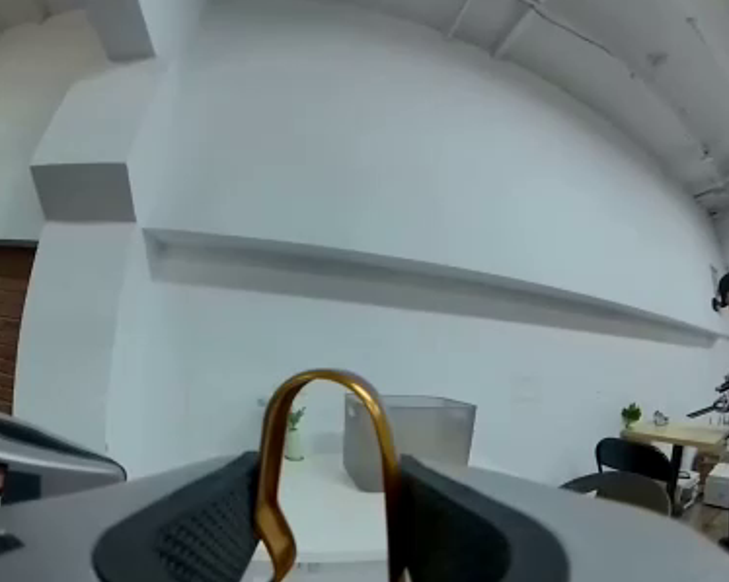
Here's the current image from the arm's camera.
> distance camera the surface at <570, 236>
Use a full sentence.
The depth of the surface at <570, 236> is 142.7 cm.
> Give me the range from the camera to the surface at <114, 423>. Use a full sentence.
The range from the camera to the surface at <114, 423> is 67.4 cm.
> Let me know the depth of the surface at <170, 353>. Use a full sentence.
The surface at <170, 353> has a depth from the camera of 91.7 cm.
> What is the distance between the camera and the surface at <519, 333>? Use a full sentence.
The camera is separated from the surface at <519, 333> by 137.4 cm.
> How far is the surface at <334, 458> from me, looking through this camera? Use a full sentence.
The distance between the lens and the surface at <334, 458> is 91.8 cm.
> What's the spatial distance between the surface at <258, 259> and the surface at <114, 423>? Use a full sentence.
Between the surface at <258, 259> and the surface at <114, 423>, the distance is 78.0 cm.
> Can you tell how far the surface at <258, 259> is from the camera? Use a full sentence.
In this image, the depth of the surface at <258, 259> is roughly 110.0 cm.
